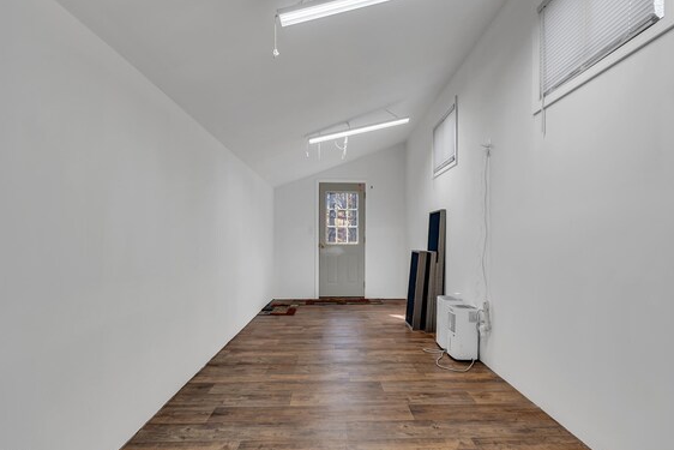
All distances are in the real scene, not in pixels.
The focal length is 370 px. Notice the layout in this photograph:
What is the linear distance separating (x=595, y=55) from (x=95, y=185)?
8.50 feet

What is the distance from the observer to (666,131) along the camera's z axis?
1.46m

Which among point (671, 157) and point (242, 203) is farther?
point (242, 203)

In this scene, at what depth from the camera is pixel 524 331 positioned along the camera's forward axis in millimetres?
2572

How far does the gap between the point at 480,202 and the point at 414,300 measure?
190 cm

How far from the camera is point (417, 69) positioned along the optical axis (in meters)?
3.65

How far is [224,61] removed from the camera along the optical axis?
2.29 metres

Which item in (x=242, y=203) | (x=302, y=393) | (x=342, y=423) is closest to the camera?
(x=342, y=423)

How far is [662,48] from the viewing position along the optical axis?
149 cm

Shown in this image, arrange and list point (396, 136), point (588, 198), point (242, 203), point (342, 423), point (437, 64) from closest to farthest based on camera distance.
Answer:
1. point (588, 198)
2. point (342, 423)
3. point (437, 64)
4. point (242, 203)
5. point (396, 136)

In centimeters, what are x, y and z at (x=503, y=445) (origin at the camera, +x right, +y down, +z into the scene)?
(91, 120, 198)

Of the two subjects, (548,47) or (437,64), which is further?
(437,64)

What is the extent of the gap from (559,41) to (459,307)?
2249mm

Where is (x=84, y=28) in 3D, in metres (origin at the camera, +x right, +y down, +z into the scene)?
(-1.12, -0.87, 1.66)

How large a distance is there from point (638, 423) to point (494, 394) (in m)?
1.12

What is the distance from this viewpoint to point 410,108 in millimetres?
4925

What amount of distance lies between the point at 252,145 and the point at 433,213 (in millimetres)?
2412

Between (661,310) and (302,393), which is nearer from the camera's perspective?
(661,310)

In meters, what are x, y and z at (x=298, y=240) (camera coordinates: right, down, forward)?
(-0.73, 0.30, 6.96)

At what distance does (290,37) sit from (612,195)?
1987 mm

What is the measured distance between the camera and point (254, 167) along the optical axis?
5020 mm

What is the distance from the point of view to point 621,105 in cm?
170

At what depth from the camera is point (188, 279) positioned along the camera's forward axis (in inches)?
113
